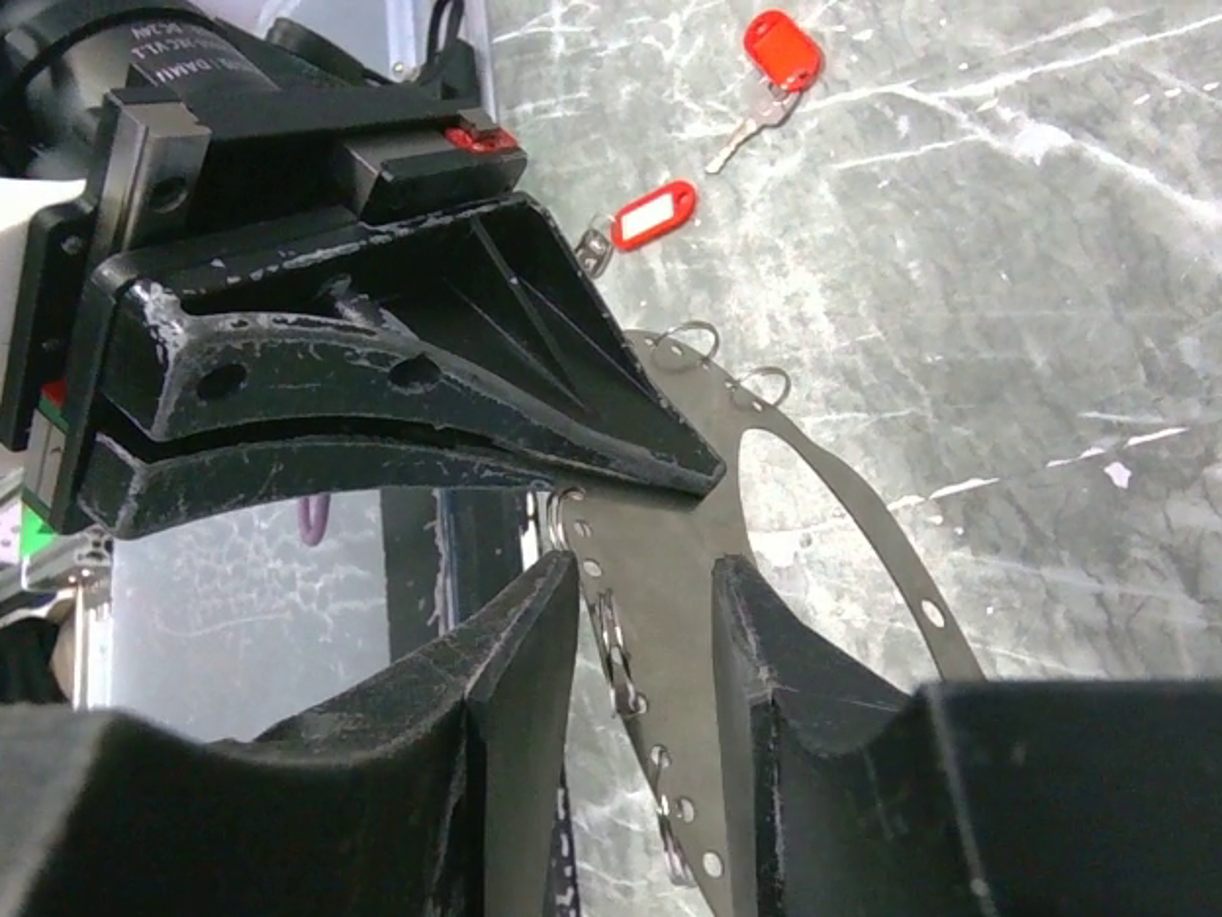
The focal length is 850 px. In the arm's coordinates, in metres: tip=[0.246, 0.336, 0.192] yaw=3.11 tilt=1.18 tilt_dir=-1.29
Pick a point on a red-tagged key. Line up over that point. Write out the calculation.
Red-tagged key: at (658, 210)
Going straight down, the gripper lands at: (975, 609)
Error right in the picture ≈ -0.130 m
Error up in the picture ≈ 0.186 m
Picture right, in the arm's axes = (cos(yaw), sin(yaw)) = (cos(3.11), sin(3.11)) = (-1.000, 0.032)
Picture up, in the arm's axes = (-sin(yaw), cos(yaw)) = (-0.032, -1.000)
Move = error right × picture right + error up × picture up = -0.130 × (-1.000, 0.032) + 0.186 × (-0.032, -1.000) = (0.124, -0.190) m
Goal = tip + move = (0.246, 0.336) + (0.124, -0.190) = (0.370, 0.146) m
Length of the move = √(0.124² + (-0.190)²) = 0.227 m
Lined up before the move (within 0.02 m)? 0.227 ≥ 0.02, so no
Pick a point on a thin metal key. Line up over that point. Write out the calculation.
Thin metal key: at (774, 106)
Going straight down, the gripper lands at: (975, 609)
Error right in the picture ≈ -0.068 m
Error up in the picture ≈ 0.217 m
Picture right, in the arm's axes = (cos(yaw), sin(yaw)) = (cos(3.11), sin(3.11)) = (-1.000, 0.032)
Picture up, in the arm's axes = (-sin(yaw), cos(yaw)) = (-0.032, -1.000)
Move = error right × picture right + error up × picture up = -0.068 × (-1.000, 0.032) + 0.217 × (-0.032, -1.000) = (0.061, -0.219) m
Goal = tip + move = (0.246, 0.336) + (0.061, -0.219) = (0.307, 0.117) m
Length of the move = √(0.061² + (-0.219)²) = 0.227 m
Lined up before the move (within 0.02 m)? 0.227 ≥ 0.02, so no
